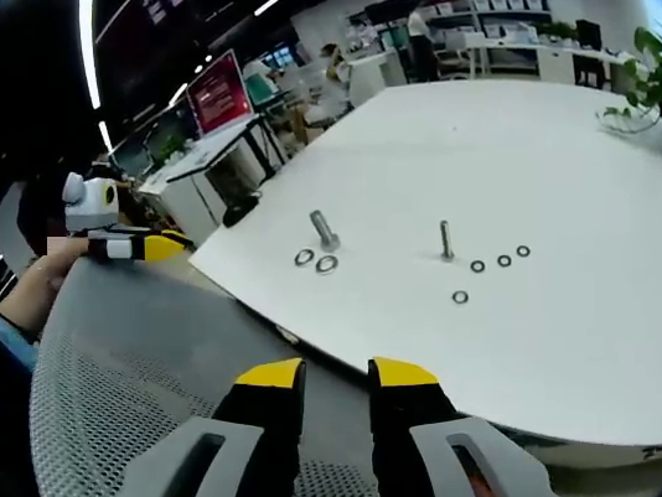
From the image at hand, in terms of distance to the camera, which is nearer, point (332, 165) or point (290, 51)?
point (332, 165)

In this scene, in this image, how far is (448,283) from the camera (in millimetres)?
297

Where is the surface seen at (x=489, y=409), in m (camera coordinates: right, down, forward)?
(0.148, 0.150, 0.176)

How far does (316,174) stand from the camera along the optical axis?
2.162ft

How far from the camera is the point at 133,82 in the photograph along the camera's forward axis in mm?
2909

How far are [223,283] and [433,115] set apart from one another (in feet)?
2.398

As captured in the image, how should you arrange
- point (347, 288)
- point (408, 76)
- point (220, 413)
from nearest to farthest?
point (220, 413) → point (347, 288) → point (408, 76)

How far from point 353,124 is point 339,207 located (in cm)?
51.1

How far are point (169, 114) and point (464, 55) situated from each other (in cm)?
570.7

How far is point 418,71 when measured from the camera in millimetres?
3648

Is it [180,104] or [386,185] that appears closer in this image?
[386,185]

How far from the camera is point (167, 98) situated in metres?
3.710

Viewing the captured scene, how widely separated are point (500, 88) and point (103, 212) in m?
1.195

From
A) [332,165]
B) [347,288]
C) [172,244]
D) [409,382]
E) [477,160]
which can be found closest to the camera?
[409,382]

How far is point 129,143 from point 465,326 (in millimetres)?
5711

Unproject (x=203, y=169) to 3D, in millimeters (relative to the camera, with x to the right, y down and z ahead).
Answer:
(-346, -216, 632)

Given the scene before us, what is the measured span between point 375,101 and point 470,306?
41.52 inches

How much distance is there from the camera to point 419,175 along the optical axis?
1.582 ft

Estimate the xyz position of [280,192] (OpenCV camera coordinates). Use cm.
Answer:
(-12.9, -14.5, 66.0)

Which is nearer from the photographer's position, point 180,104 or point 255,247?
point 255,247

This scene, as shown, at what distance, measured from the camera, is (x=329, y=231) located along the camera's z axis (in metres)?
0.417

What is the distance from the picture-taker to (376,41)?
3560mm

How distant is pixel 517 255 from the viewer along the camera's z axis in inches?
10.84
